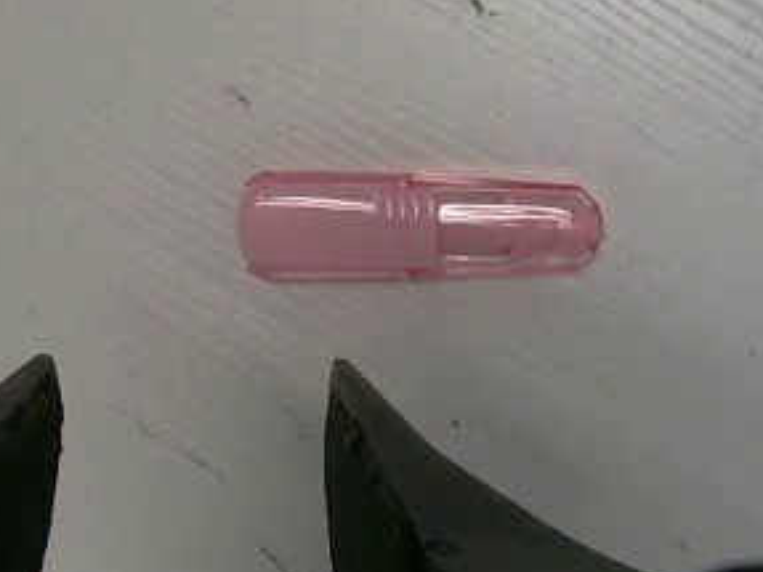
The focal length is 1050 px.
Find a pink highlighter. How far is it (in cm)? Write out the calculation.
Pixel: (315, 224)
Edges: (240, 226), (602, 226)
Span in pixels = 602 - 240 = 362 px
Actual span ≈ 8.6 cm
Depth = focal length * actual span / span in pixels = 1050 * 8.6 / 362 = 24.9 cm
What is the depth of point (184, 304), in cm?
27.8
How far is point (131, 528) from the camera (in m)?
0.293
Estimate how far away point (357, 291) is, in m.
0.264
